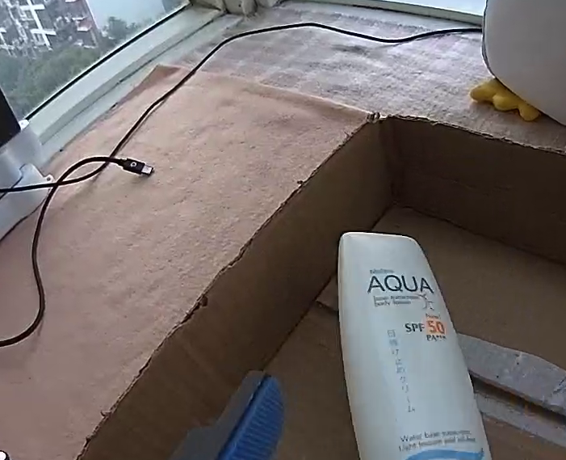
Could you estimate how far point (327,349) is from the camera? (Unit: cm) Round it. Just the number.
23
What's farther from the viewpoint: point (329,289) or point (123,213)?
point (123,213)
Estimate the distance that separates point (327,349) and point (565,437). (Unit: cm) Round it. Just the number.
12
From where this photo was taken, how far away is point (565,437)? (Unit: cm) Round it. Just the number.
17
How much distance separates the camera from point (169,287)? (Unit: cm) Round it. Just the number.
30
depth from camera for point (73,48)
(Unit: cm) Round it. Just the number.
50
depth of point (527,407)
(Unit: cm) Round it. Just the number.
18
